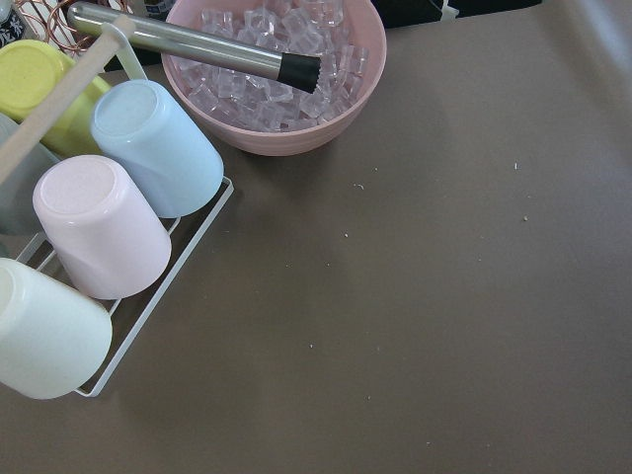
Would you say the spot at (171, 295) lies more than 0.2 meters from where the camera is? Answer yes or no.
Yes.

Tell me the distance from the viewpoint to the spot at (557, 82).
I'd estimate 51.2 centimeters.

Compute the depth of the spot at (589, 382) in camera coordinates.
That's 40.2 centimeters.

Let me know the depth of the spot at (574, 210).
Looks like 45.9 centimeters.

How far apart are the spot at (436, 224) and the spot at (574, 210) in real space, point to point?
They're about 14.1 centimeters apart.

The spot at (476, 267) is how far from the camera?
That's 43.5 centimeters.

